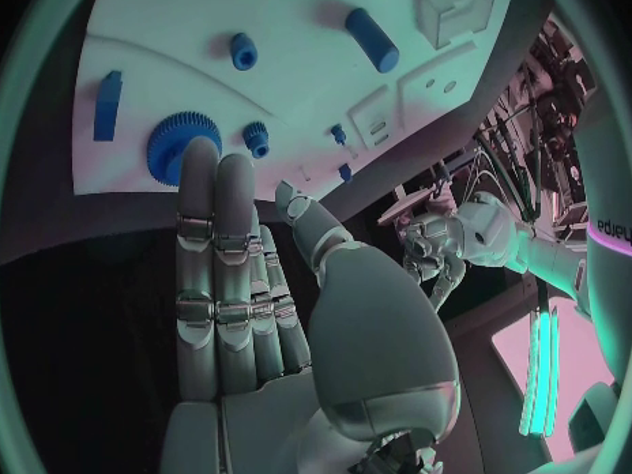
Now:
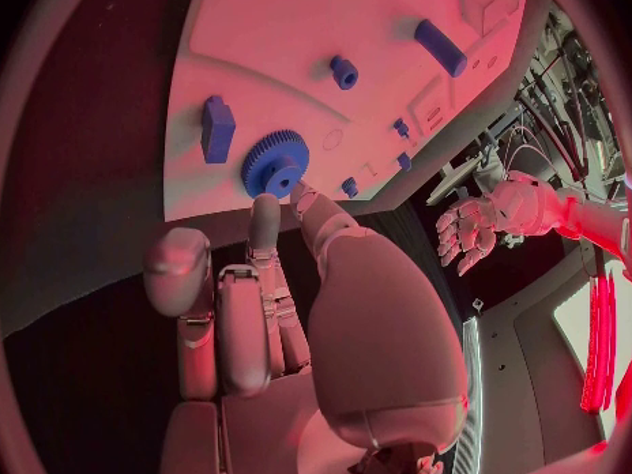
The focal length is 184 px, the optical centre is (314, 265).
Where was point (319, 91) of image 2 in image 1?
[221, 73]
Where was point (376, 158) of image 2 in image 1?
[311, 163]
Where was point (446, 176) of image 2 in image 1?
[398, 200]
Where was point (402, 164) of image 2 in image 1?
[344, 176]
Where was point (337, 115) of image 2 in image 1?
[255, 105]
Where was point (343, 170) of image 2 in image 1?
[271, 169]
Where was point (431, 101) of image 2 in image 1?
[374, 112]
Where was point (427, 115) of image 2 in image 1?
[369, 127]
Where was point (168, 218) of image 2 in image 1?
[77, 192]
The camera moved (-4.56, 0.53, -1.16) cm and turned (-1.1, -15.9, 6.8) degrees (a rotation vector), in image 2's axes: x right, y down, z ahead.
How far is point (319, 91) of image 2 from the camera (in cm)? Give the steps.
In image 1: (221, 73)
Lens distortion: too large to triangulate
Depth by eye ≈ 10.2 cm
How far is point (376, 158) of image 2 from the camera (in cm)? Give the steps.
In image 1: (311, 163)
Lens distortion: too large to triangulate
Depth by eye ≈ 25.7 cm
